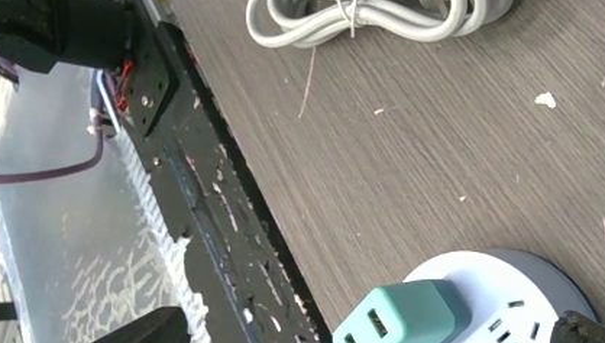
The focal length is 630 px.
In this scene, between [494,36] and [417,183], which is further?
[417,183]

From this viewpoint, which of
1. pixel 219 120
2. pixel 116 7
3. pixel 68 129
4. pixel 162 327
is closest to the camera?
pixel 162 327

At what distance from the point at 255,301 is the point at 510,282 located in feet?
0.76

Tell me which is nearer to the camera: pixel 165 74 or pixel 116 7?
pixel 165 74

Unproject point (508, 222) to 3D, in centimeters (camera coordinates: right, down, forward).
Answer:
(9.7, 2.4, 28.6)

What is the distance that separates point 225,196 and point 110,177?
0.679 feet

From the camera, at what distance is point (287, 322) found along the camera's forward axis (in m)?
0.41

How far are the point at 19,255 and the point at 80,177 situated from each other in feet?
0.81

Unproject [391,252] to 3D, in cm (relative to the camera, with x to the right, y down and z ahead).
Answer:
(5.0, 4.5, 34.4)

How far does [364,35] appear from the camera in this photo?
1.232 feet

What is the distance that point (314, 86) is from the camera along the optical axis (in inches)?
16.10

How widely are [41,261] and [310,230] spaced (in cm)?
53.0

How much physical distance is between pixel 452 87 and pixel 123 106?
380mm

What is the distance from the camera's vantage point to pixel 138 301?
1.918 ft

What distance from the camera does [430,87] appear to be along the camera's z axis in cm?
33.1

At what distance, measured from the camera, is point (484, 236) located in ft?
0.97

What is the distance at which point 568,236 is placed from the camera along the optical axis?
26.1 cm

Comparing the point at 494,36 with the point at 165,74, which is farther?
the point at 165,74

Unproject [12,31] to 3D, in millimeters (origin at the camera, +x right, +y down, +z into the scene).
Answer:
(-216, -104, 516)

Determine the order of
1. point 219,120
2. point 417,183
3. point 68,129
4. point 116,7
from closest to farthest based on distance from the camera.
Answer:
1. point 417,183
2. point 219,120
3. point 116,7
4. point 68,129

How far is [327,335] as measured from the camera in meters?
0.39

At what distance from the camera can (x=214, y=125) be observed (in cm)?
50.2
